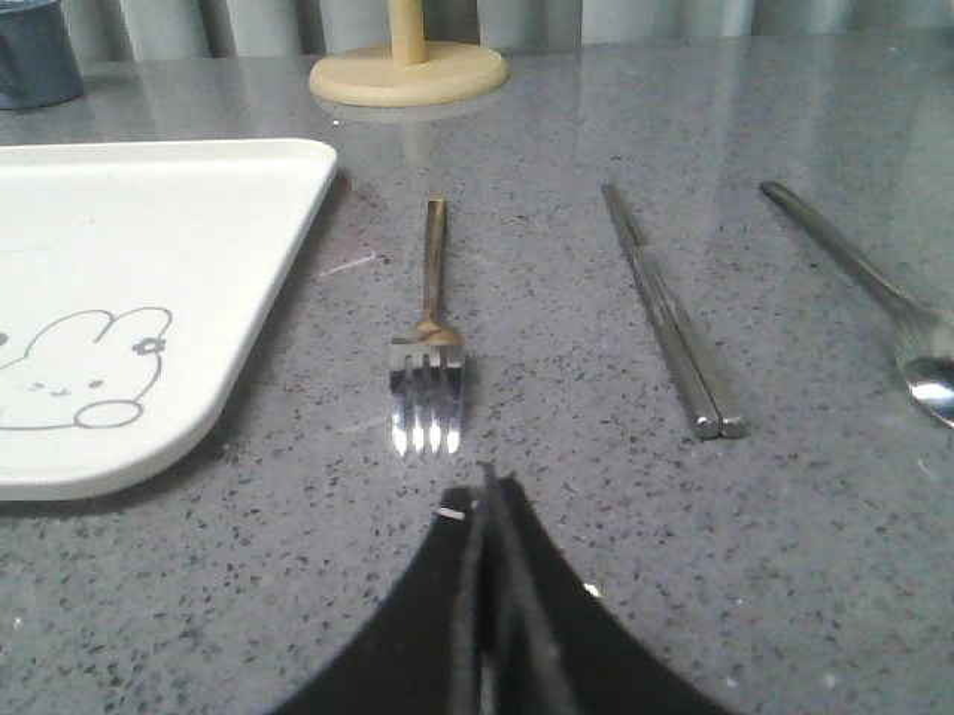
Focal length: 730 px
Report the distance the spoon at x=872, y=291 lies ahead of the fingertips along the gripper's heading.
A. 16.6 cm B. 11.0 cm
A
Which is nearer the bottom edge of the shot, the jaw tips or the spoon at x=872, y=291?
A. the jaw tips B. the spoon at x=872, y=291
A
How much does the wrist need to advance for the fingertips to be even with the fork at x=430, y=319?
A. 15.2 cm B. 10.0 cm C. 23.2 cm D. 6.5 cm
A
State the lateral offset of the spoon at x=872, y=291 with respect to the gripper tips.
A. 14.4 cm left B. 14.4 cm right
B
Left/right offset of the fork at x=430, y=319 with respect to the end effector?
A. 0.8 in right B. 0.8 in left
B
